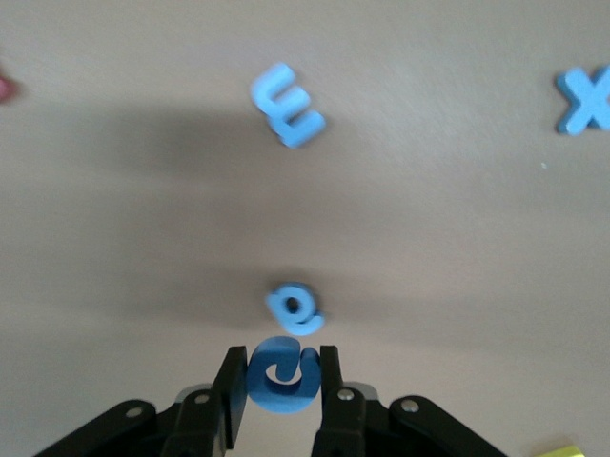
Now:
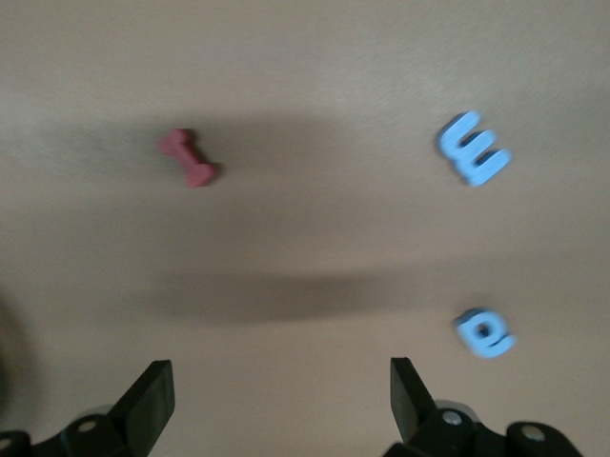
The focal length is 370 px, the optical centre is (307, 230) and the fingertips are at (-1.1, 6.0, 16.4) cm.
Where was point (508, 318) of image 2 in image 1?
[320, 300]
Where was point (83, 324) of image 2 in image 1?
out of view
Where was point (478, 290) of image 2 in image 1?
[296, 265]
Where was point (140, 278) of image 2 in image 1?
out of view
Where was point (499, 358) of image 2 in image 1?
[306, 338]
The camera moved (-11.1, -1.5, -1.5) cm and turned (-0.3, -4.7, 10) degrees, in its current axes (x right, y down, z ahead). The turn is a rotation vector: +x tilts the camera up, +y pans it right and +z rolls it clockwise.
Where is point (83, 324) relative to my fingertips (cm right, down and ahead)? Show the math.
Same point in image 1: out of view, so can't triangulate
Depth by eye: about 24.4 cm
Right of the camera: about -14.9 cm
Down from the camera: about 6.3 cm
From the fingertips = (right, down, depth) - fingertips = (-14.9, 6.3, 24.4) - (-1.1, 6.0, 16.4) = (-13.8, 0.3, 8.0) cm
Would the fingertips close on that exact spot? no
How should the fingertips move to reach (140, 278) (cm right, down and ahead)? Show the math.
Same point in image 1: out of view, so can't triangulate
Depth by eye: about 23.3 cm
Right of the camera = (x - centre x) * depth / focal length = (140 - 307) * 23.3 / 370 = -10.5 cm
Down from the camera = (y - centre y) * depth / focal length = (278 - 230) * 23.3 / 370 = 3.0 cm
From the fingertips = (right, down, depth) - fingertips = (-10.5, 3.0, 23.3) - (-1.1, 6.0, 16.4) = (-9.4, -3.0, 6.9) cm
Would the fingertips close on that exact spot? no
